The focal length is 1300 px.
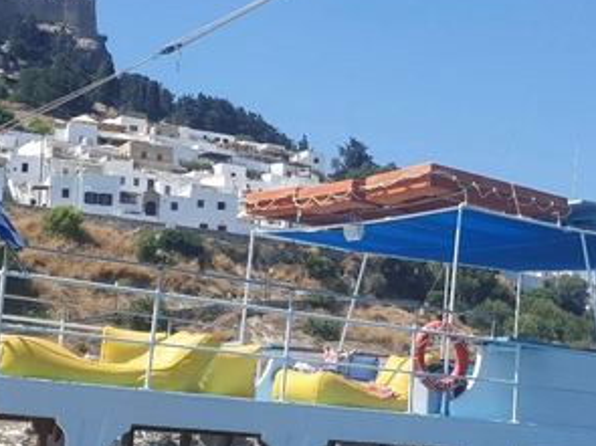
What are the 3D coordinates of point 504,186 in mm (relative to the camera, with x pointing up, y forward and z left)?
(351, 12661, -2006)

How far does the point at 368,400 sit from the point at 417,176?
2283 millimetres

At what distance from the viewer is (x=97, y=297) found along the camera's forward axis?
7077 cm

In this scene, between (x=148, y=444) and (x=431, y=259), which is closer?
(x=431, y=259)

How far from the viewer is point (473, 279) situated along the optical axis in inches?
2578

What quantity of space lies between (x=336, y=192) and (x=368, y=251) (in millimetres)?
1965

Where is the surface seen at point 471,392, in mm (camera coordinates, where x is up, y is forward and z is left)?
(-1626, 12401, -1664)

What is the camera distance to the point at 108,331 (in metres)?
11.0

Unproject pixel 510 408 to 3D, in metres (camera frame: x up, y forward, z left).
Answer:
(-1.77, 12.31, -2.02)

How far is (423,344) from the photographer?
12.9 m

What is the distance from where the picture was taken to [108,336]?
412 inches

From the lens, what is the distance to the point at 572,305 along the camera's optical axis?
2489 inches

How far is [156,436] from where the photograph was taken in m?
65.2

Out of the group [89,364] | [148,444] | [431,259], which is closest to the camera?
[89,364]

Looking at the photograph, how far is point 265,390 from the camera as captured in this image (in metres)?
12.0

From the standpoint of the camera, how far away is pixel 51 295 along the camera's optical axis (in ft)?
239

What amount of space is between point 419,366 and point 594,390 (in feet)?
5.84

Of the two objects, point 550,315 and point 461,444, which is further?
point 550,315

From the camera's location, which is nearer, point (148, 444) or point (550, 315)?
point (550, 315)

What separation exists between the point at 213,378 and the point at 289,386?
3.31ft

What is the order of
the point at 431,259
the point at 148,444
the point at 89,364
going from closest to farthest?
the point at 89,364 < the point at 431,259 < the point at 148,444

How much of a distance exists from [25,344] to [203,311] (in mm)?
63889

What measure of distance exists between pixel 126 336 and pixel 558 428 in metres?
4.29
